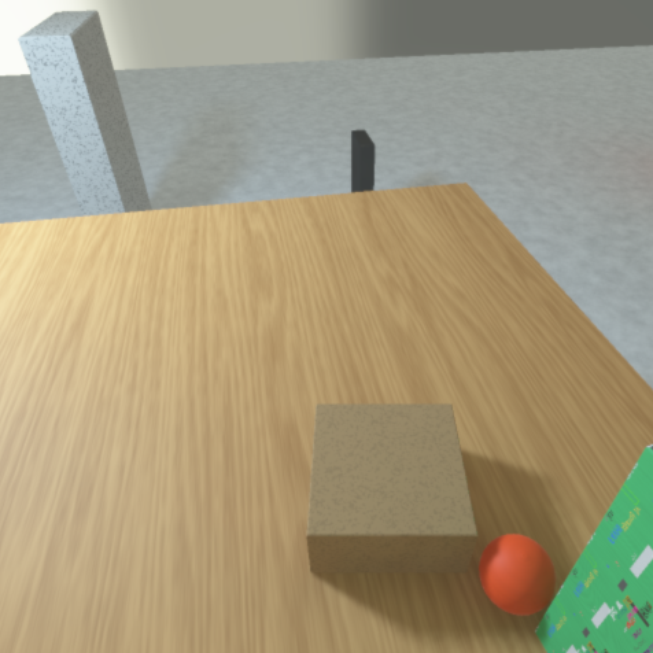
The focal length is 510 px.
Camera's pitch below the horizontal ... 40°
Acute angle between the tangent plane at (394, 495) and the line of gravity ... 90°
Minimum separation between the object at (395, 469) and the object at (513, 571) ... 0.6 centimetres
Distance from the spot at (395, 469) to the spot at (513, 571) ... 10.0 centimetres
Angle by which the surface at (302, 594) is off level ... 0°
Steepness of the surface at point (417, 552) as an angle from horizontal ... 90°
